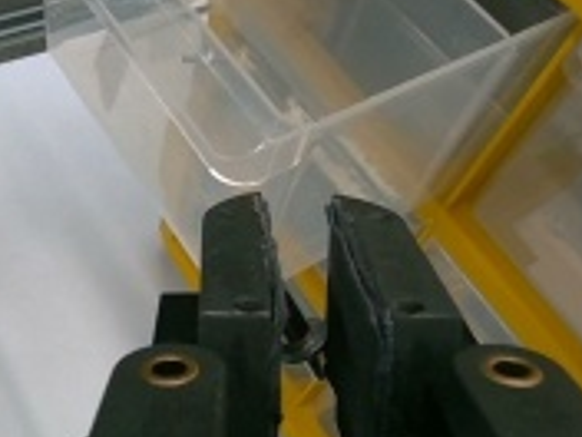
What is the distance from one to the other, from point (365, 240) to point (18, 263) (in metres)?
0.370

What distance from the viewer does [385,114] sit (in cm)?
15.0

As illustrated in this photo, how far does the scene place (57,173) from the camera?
46.2 cm

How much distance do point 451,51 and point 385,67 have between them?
0.030m

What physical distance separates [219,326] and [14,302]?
14.28 inches

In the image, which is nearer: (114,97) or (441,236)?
(114,97)

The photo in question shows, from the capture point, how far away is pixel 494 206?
229 millimetres

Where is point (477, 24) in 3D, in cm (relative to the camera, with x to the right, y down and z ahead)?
(4.5, -4.8, 18.0)

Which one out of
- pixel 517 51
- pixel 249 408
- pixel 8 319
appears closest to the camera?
pixel 249 408

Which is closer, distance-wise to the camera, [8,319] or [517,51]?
[517,51]

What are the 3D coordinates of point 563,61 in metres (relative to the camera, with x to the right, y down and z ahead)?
(0.067, -0.039, 0.182)

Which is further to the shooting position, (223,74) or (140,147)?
(140,147)

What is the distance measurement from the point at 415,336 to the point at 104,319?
0.363 metres

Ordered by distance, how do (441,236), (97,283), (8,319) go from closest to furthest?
(441,236), (8,319), (97,283)

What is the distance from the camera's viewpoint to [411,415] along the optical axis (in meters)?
0.080

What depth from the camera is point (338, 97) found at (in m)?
0.248

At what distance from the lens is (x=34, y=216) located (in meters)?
0.440

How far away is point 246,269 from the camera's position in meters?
0.087

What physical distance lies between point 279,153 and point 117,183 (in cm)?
35.1

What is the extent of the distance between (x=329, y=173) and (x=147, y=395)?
0.099 m

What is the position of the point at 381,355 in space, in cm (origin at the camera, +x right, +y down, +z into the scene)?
(1.0, 1.5, 7.8)

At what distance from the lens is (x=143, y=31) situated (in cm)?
15.0

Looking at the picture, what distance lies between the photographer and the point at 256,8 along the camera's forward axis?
0.849ft
